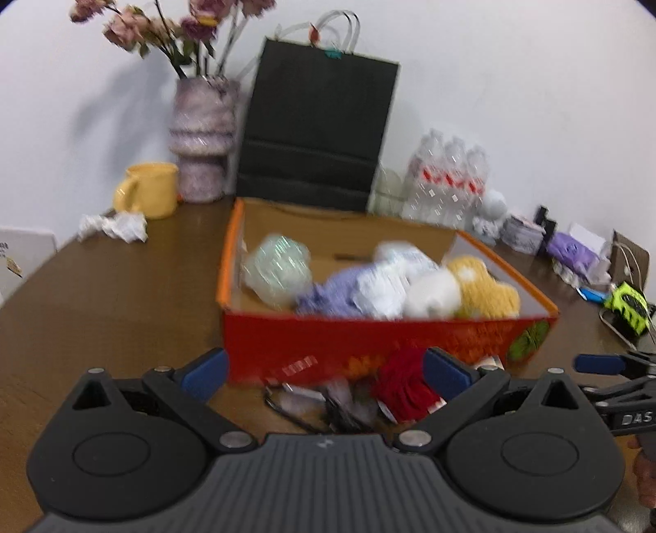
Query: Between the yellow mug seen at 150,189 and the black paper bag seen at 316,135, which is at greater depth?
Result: black paper bag
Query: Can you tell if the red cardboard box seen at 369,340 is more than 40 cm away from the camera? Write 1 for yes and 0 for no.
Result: 0
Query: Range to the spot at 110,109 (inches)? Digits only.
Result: 19.7
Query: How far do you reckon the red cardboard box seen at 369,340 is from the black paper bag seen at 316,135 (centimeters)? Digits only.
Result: 42.2
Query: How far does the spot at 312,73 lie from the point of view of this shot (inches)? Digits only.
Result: 17.9
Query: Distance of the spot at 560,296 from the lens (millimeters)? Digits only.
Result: 502
